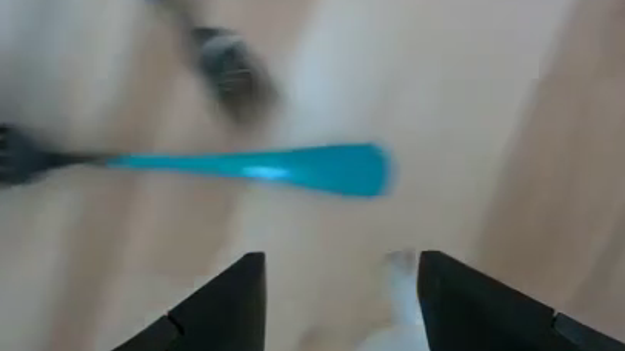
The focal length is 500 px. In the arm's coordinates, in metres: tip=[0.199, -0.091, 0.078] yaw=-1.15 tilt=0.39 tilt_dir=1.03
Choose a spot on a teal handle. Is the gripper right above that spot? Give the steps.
Teal handle: at (345, 170)
Spot straight below the gripper: (377, 230)
Gap right in the picture ≈ -0.013 m
Gap up in the picture ≈ 0.023 m
Picture right, in the arm's axes = (cos(yaw), sin(yaw)) = (cos(-1.15), sin(-1.15)) = (0.408, -0.913)
Picture up, in the arm's axes = (-sin(yaw), cos(yaw)) = (0.913, 0.408)
Move = gap right × picture right + gap up × picture up = -0.013 × (0.408, -0.913) + 0.023 × (0.913, 0.408) = (0.016, 0.021) m
New position = tip + move = (0.199, -0.091) + (0.016, 0.021) = (0.215, -0.070) m
Distance to move = √(0.016² + 0.021²) = 0.026 m
Lined up (within 0.02 m)? 0.026 ≥ 0.02, so no
